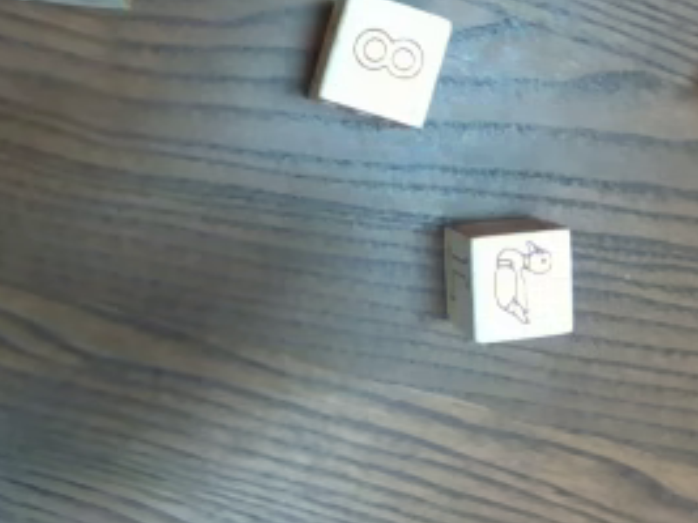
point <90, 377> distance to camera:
255 millimetres.
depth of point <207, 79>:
246 millimetres.
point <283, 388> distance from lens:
265 millimetres.
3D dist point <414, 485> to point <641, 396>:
82 millimetres.
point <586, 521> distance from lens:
289 millimetres.
